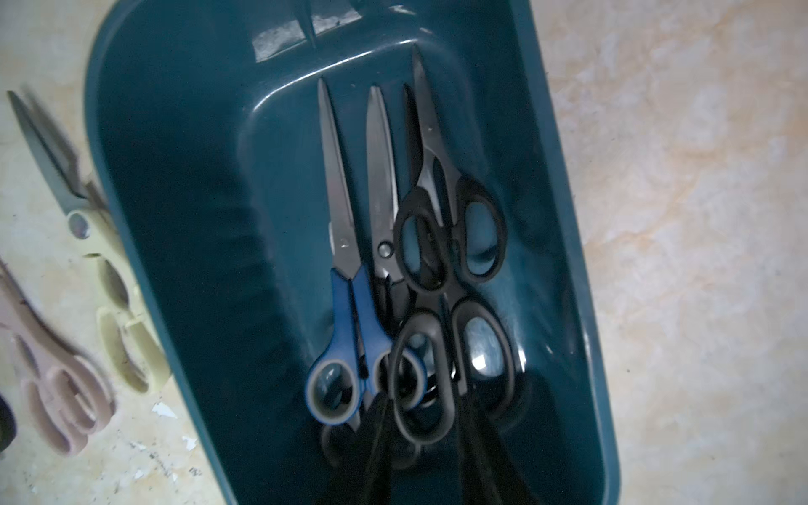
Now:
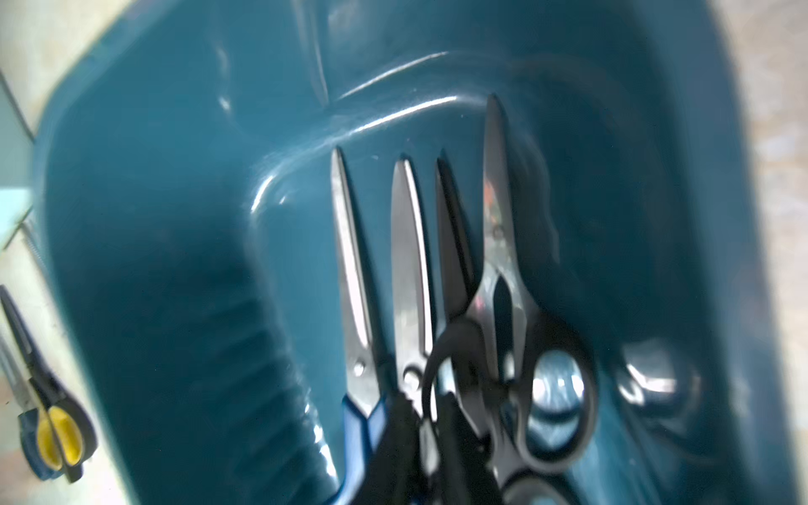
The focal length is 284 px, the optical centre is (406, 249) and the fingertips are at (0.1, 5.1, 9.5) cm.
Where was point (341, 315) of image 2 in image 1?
[329, 209]
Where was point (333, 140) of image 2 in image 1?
[317, 72]
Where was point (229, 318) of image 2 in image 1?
[227, 215]
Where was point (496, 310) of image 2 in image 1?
[435, 178]
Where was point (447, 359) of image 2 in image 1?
[410, 218]
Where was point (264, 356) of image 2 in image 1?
[255, 255]
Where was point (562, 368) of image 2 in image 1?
[481, 219]
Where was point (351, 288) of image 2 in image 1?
[339, 186]
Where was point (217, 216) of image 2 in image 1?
[218, 131]
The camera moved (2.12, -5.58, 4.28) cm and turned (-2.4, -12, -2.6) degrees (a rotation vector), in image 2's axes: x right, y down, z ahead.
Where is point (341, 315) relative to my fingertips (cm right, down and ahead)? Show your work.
In image 1: (329, 209)
Lens distortion: small
Without the rotation = (329, 209) rotated by (2.4, 12, 2.6) degrees = (392, 196)
Shift in y = 196 - 315 = -119 px
Pixels from centre = 196 - 249 = -53 px
Depth = (focal length × move down - pixels from centre × move ahead) / shift = (284 × (-5.58) - (-53) × 4.28) / (-119) = (-1584.72 - (-226.84)) / (-119) = -1357.88 / (-119) = 11.4 cm
Right of the camera = (x - centre x) × depth / focal length = (341 - 406) × 11.4 / 284 = -2.6 cm
Down from the camera = (y - centre y) × depth / focal length = (315 - 249) × 11.4 / 284 = 2.6 cm
From the fingertips = (right, down, depth) - fingertips = (-2.6, 2.6, 11.4) - (0.1, 5.1, 9.5) = (-2.7, -2.5, 1.9) cm
Is that point where the fingertips would close? no
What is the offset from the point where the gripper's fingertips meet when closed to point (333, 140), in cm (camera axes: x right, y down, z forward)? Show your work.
In image 1: (317, 72)
Lens distortion: small, but non-square pixels can throw off triangulation
Depth by eye ≈ 11.2 cm
Right of the camera ≈ -2.9 cm
Down from the camera ≈ -4.0 cm
From the fingertips = (right, down, depth) - fingertips = (-2.9, -4.0, 11.2) - (0.1, 5.1, 9.5) = (-3.0, -9.1, 1.7) cm
Is that point where the fingertips would close? no
